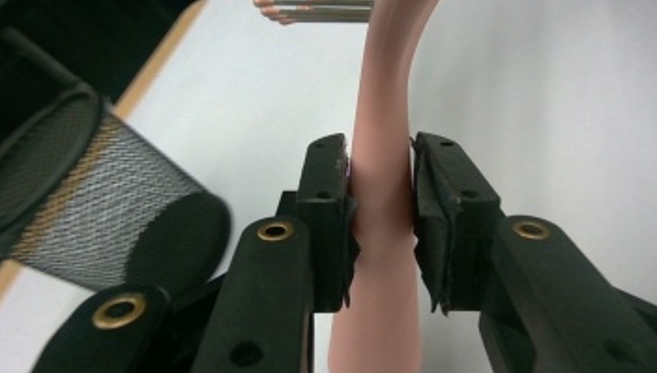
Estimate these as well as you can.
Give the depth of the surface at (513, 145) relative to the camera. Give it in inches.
7.4 inches.

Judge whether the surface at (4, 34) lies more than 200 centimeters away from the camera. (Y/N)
N.

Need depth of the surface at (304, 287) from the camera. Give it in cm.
It's roughly 6.4 centimeters from the lens.

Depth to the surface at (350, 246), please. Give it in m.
Maybe 0.091 meters.

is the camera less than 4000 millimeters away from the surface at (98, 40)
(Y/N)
Y.

